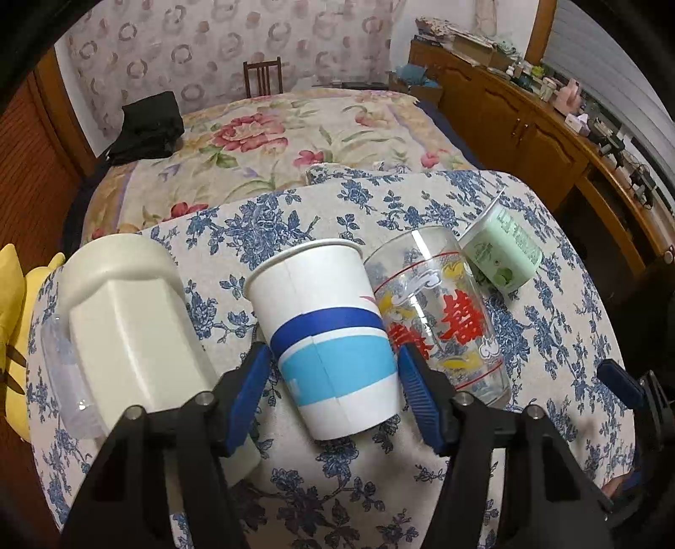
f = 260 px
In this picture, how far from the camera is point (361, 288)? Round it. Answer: around 12cm
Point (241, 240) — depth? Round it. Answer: around 20cm
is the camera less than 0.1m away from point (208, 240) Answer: no
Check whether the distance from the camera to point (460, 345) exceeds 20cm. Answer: no
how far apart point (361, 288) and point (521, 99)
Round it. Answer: around 140cm
